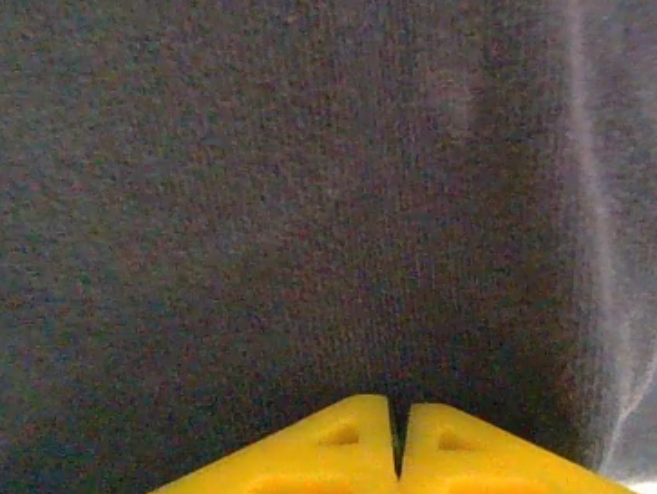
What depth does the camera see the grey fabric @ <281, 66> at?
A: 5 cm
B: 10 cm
B
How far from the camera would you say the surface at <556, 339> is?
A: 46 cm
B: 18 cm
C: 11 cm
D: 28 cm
C
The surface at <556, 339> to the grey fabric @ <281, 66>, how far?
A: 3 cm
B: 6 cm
B
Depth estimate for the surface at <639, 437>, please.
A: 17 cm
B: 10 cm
A
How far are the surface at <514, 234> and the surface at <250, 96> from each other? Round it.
4 cm
